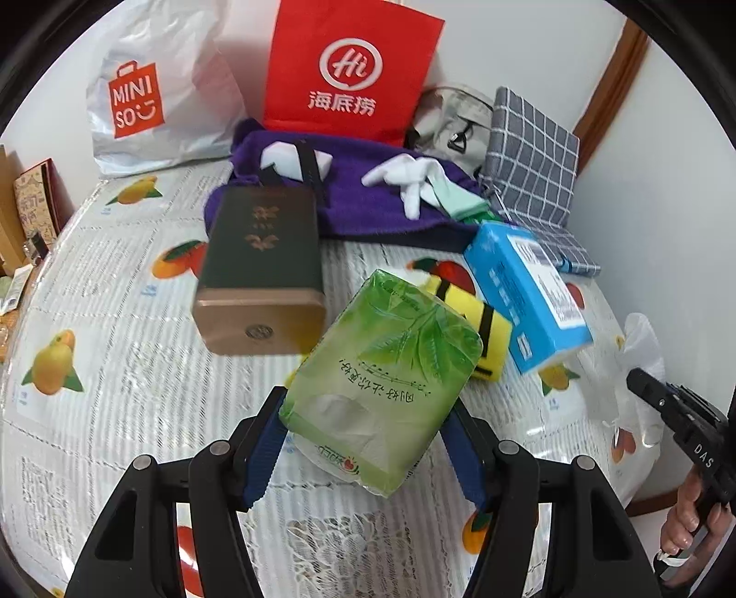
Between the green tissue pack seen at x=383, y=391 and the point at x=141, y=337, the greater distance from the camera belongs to the point at x=141, y=337.
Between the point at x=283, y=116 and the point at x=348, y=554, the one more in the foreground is the point at x=348, y=554.
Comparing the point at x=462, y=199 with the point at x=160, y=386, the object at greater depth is the point at x=462, y=199.
